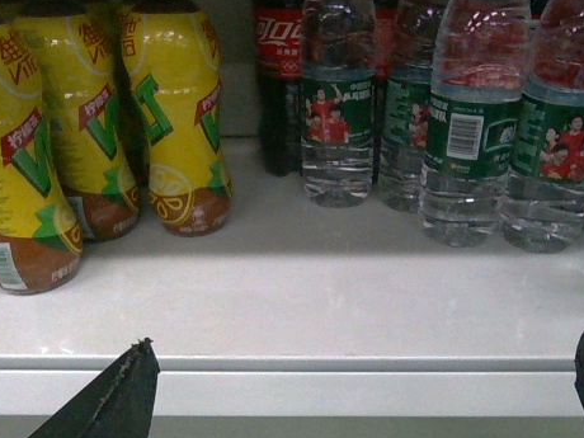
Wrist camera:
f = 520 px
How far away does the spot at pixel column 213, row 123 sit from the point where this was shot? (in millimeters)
About 396 millimeters from the camera.
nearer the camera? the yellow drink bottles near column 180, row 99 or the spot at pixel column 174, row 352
The spot at pixel column 174, row 352, by the look of it.
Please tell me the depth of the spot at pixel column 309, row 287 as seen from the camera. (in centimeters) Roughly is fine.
Looks like 36 centimeters.
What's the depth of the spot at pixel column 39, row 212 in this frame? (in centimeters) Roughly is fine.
I'd say 34 centimeters.
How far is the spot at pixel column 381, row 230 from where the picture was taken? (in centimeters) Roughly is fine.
43 centimeters from the camera.
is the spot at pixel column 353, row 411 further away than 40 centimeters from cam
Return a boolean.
false
